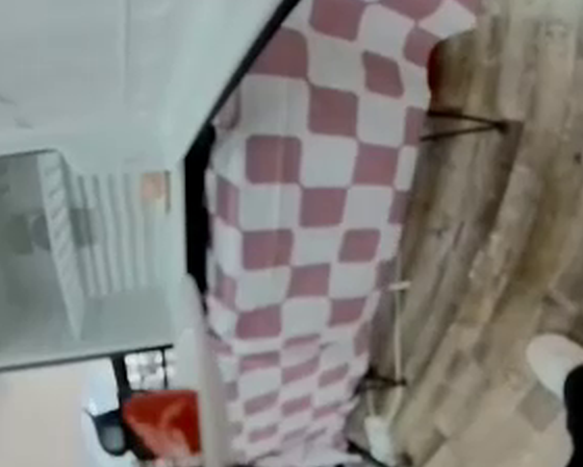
Prompt: Is point (211, 313) less than 300 millimetres out from the lens? Answer yes or no.
Response: No.

Prompt: Is the strawberry at (161, 420) less than 70 millimetres out from the lens? Answer yes or no.
Response: No.

Prompt: Is point (240, 413) less than 1000 millimetres out from the lens? Answer yes or no.
Response: Yes.

